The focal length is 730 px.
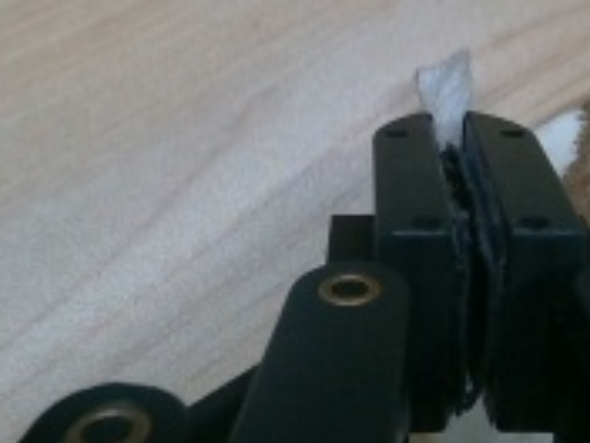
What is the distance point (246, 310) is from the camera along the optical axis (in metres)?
0.116

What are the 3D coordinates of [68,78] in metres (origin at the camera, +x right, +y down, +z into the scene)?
(-0.038, -0.025, 0.131)

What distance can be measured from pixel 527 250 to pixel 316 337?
0.086 ft

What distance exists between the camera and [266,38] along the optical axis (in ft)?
0.432

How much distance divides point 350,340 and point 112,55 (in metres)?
0.085

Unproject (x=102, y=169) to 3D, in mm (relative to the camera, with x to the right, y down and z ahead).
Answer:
(-31, -9, 125)

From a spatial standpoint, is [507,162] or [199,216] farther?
[199,216]

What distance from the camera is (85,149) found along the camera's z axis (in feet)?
0.414

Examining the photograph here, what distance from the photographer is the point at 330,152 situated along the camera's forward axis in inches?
4.87

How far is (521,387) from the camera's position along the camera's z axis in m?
0.079

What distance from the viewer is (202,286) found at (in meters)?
0.117

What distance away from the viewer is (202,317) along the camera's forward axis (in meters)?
0.116

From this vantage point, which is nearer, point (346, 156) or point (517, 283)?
point (517, 283)

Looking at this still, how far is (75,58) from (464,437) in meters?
0.091

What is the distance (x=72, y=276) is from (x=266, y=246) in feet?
0.099

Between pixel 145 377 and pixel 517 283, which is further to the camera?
pixel 145 377

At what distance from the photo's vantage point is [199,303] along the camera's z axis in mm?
116

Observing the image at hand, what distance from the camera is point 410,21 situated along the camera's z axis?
0.431 feet

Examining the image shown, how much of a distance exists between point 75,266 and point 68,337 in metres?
0.011

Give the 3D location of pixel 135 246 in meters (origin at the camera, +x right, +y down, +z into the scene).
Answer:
(-0.025, 0.004, 0.120)
